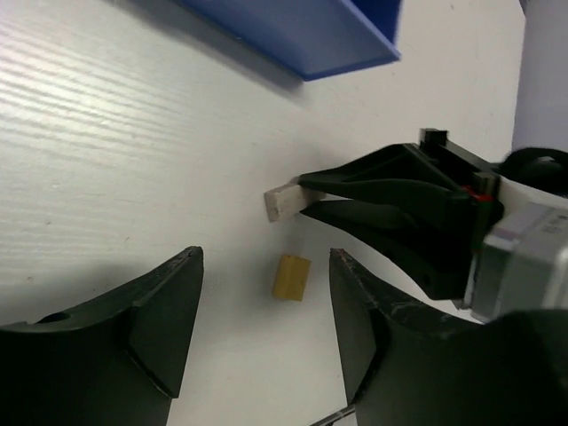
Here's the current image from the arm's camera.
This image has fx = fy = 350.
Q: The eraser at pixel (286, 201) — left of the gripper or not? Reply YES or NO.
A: NO
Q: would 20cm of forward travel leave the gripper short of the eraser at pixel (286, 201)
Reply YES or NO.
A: NO
